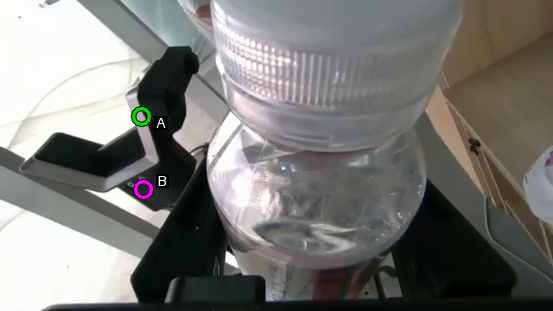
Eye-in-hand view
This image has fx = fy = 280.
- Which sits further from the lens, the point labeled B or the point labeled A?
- Looks like the point labeled B.
